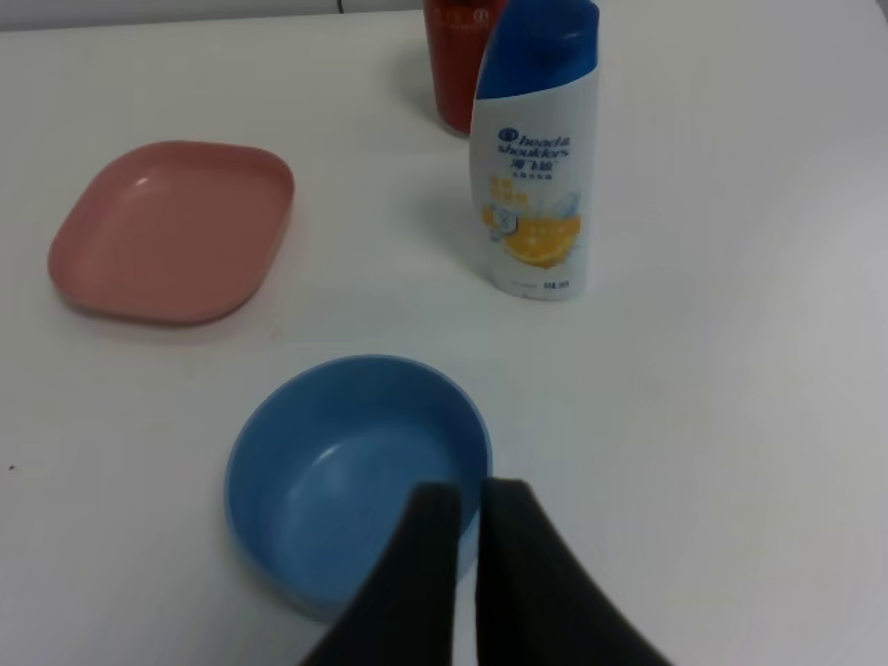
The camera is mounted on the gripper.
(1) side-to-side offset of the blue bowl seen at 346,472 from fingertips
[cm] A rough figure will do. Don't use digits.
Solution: four centimetres left
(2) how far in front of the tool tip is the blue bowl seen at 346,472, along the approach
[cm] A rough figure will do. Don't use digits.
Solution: twenty-five centimetres
